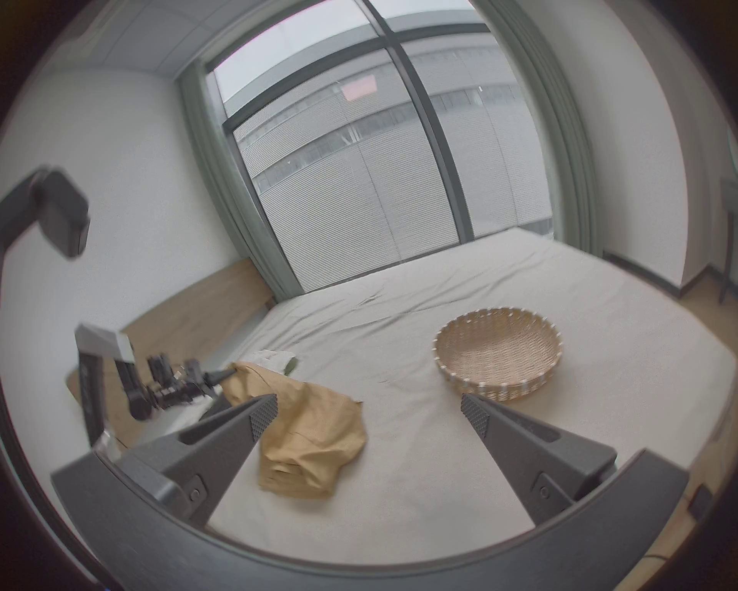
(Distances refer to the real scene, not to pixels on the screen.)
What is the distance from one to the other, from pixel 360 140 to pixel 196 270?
1430mm

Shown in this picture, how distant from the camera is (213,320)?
1050 mm

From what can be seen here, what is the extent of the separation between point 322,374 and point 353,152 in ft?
4.59

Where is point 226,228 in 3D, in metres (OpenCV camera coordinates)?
(-1.180, -0.560, 1.391)

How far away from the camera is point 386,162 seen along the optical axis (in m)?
1.23

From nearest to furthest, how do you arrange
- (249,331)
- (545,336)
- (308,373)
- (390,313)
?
(545,336)
(308,373)
(390,313)
(249,331)

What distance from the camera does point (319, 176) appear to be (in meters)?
1.32

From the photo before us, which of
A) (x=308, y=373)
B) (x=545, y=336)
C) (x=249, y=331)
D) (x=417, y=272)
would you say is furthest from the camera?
(x=249, y=331)

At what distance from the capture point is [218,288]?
1151 millimetres

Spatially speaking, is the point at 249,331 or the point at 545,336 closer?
the point at 545,336

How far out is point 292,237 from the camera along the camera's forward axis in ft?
5.03

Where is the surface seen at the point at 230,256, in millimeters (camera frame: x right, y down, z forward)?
(-1116, -323, 1405)

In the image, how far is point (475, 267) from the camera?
873 mm

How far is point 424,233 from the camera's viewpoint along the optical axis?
139.1cm

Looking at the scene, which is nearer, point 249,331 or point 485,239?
point 485,239

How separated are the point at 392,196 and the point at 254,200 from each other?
1.10m

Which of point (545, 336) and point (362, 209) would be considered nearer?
point (545, 336)

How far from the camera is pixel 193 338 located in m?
0.89

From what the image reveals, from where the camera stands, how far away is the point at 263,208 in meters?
1.47

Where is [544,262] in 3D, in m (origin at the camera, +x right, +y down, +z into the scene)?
(0.732, -0.140, 0.656)

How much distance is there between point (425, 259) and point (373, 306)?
1.781 ft

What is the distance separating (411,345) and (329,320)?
0.49m

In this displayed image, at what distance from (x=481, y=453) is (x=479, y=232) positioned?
1329 mm
